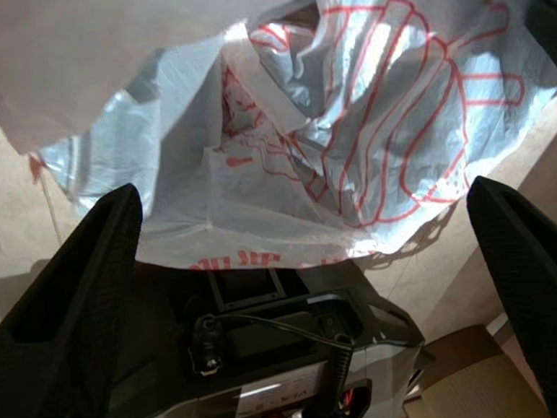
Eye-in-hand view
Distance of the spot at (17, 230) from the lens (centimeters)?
It's about 53.9 centimeters away.
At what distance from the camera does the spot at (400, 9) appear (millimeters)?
The spot at (400, 9) sits about 253 millimeters away.
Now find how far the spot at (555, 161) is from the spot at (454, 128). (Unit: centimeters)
Straight line: 75.8 centimeters.
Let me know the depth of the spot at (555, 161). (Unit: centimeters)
Its depth is about 88.5 centimeters.
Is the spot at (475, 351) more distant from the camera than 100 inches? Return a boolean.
False
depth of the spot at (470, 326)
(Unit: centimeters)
The depth is 135.0 centimeters.
